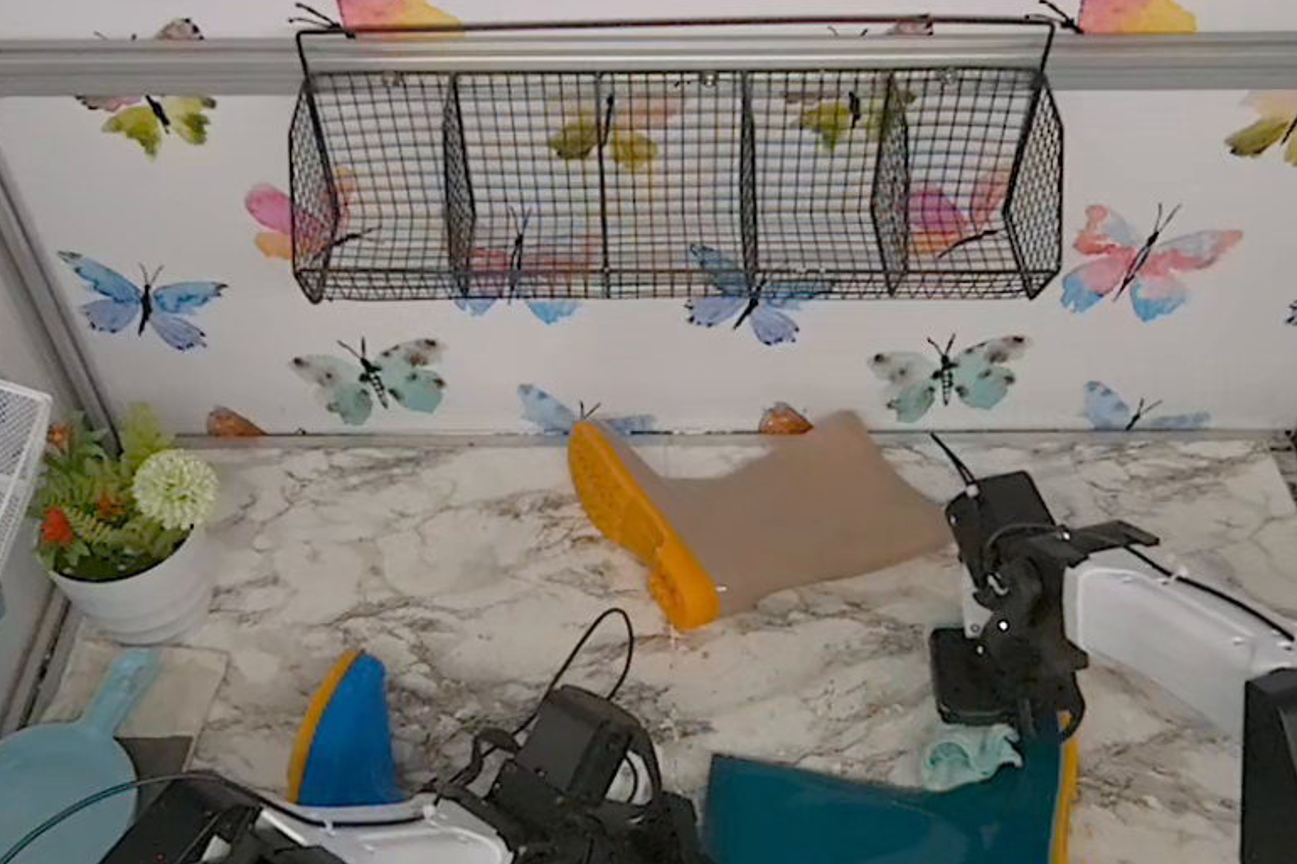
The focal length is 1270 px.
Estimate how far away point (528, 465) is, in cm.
121.5
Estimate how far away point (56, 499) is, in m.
0.964
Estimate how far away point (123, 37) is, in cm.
95.3
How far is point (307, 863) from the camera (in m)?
0.509
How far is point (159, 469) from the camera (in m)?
0.980
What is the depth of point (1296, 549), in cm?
115.7
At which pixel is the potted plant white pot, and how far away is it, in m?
(159, 597), 1.020 m
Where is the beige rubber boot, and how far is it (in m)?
(706, 551), 1.071 m
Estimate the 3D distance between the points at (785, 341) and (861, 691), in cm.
34.7
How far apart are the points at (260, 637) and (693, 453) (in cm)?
43.6
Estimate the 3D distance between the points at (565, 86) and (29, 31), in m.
0.401
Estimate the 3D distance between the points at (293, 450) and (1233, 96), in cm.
87.9
